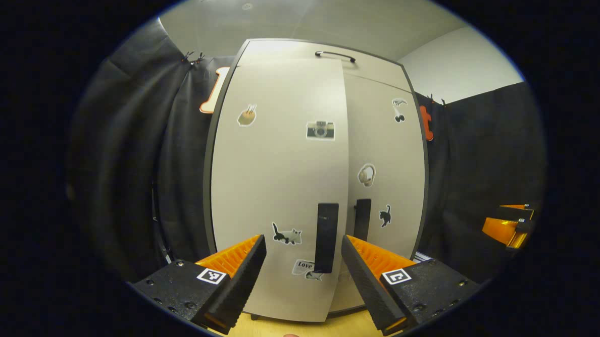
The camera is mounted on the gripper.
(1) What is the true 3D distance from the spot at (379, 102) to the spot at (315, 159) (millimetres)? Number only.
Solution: 257
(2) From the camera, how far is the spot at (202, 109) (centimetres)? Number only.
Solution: 56.8
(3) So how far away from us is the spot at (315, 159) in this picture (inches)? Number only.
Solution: 9.3
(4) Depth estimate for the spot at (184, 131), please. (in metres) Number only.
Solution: 0.559
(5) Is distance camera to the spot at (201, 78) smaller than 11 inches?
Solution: No.
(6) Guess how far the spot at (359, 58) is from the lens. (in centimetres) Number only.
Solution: 34.5
